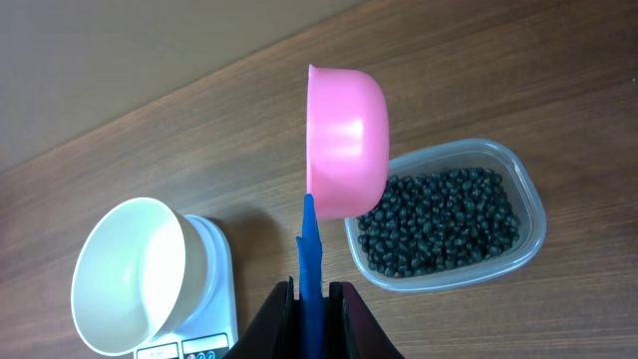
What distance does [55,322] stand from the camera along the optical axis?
0.515 metres

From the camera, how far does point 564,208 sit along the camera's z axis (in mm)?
308

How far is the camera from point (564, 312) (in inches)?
11.19

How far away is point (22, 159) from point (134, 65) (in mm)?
409

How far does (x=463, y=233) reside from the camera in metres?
0.299

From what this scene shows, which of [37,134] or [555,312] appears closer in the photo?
[555,312]

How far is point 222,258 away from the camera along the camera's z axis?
40.5 cm

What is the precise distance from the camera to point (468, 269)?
262 millimetres

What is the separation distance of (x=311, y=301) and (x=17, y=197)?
2.814ft

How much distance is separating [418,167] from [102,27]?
0.468 m

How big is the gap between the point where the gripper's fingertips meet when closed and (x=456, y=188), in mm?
259

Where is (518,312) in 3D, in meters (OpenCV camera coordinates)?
(0.188, 0.124, 0.296)

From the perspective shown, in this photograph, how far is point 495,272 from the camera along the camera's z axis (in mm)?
254

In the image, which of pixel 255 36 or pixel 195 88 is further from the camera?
pixel 195 88

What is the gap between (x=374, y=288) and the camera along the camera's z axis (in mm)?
350

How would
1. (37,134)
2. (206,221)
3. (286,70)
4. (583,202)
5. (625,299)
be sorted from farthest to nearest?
(37,134) > (286,70) > (206,221) > (583,202) > (625,299)

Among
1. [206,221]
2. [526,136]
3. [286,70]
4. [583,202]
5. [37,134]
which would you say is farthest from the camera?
[37,134]

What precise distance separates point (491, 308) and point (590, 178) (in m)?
0.158

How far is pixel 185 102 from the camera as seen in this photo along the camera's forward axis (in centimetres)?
56.1

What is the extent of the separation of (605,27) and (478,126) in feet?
0.547

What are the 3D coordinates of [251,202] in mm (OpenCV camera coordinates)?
(-88, 33, 445)

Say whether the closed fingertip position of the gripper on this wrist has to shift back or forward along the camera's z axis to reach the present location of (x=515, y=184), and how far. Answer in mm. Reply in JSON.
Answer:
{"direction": "forward", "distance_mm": 177}

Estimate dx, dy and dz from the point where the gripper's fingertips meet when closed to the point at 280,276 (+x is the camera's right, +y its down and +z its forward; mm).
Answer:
(-43, 85, 300)

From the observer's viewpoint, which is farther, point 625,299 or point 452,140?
point 452,140

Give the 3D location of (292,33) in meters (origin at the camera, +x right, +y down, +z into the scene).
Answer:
(-0.037, -0.233, 0.515)

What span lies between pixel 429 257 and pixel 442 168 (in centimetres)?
8.7

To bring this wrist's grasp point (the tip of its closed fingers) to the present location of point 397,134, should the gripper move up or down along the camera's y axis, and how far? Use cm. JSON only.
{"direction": "up", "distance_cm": 9.0}
